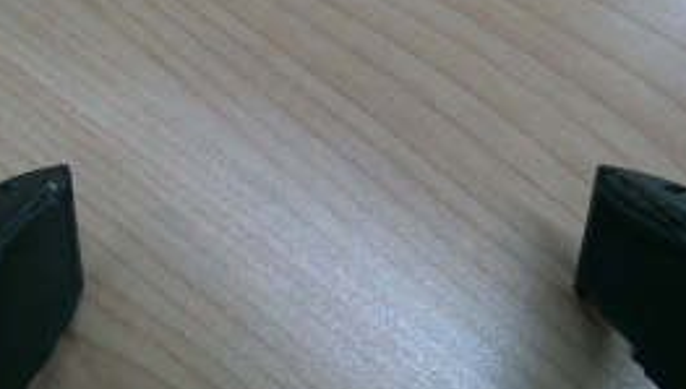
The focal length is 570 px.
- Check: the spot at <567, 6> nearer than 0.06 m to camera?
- no
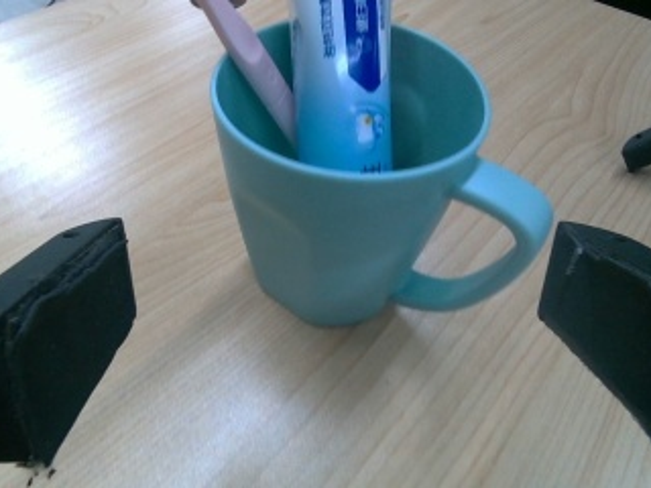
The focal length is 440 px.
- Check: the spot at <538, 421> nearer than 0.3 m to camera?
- yes
